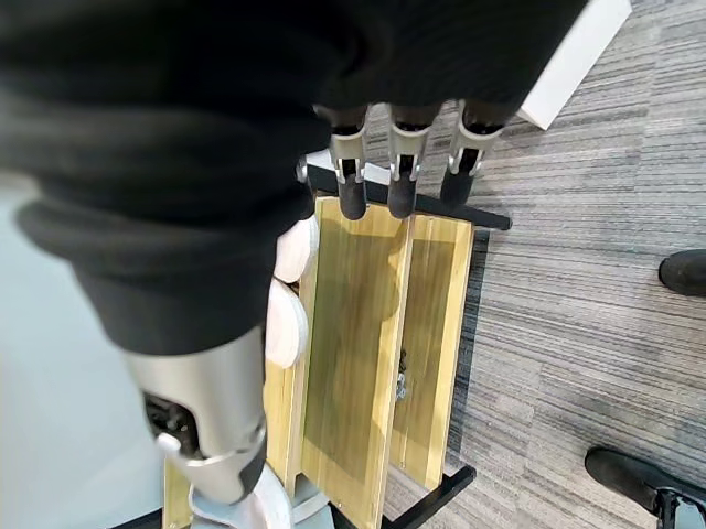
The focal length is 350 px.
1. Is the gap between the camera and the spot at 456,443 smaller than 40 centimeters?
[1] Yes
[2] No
2
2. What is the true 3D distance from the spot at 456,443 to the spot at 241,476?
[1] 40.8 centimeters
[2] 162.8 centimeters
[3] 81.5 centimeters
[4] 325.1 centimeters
3
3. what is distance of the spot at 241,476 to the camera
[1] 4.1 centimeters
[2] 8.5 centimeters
2
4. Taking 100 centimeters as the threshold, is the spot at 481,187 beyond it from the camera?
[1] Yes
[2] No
2
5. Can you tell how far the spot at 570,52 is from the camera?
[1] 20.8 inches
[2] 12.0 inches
1
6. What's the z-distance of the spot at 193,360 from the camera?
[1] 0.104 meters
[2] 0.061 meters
2
